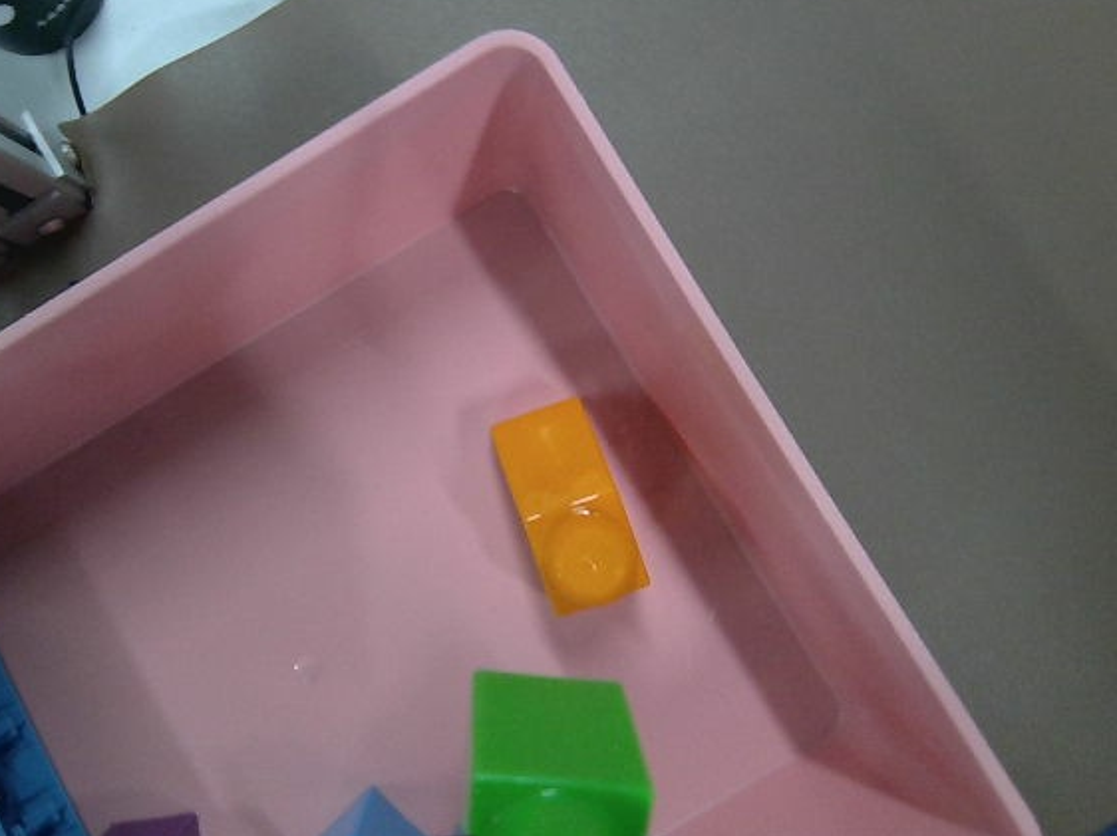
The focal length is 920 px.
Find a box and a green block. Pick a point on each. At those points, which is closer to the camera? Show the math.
Box: at (209, 483), depth ≈ 32.7 cm
Green block: at (563, 791), depth ≈ 14.8 cm
Comparison: 14.8 < 32.7
Answer: green block
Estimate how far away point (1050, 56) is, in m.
0.319
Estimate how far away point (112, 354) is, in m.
0.271
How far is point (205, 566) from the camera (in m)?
0.326
